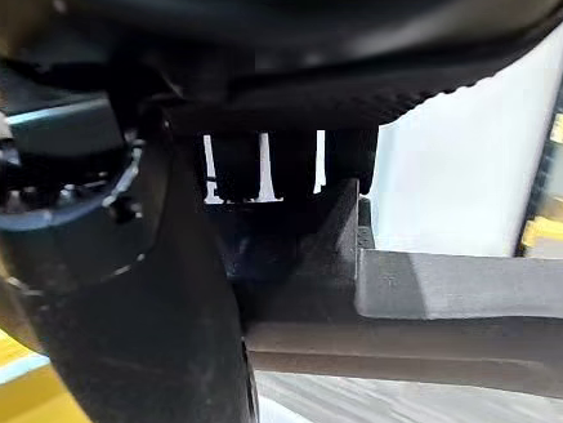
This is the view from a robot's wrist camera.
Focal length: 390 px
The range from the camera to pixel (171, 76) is 5.5cm.
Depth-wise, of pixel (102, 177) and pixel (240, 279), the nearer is pixel (102, 177).
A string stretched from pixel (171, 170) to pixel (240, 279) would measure 3.5cm.
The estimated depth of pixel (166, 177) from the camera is 6.0cm.
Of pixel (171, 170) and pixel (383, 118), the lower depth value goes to pixel (171, 170).
